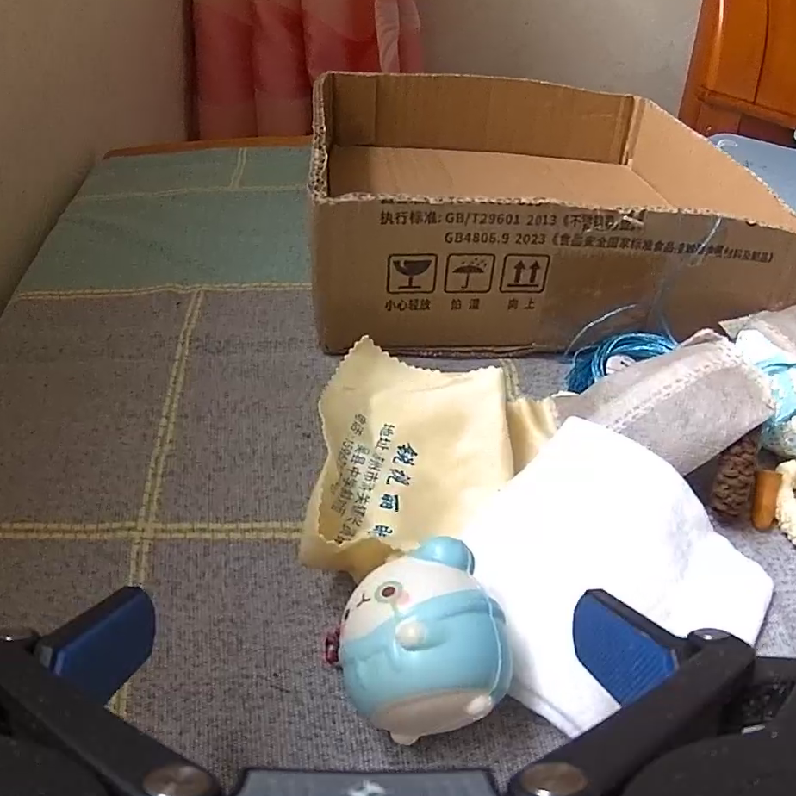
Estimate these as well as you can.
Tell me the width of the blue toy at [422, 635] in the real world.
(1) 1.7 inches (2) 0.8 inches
(1)
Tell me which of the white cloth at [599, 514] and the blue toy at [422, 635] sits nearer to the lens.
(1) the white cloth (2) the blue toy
(2)
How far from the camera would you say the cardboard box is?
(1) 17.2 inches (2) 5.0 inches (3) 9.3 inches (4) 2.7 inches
(3)
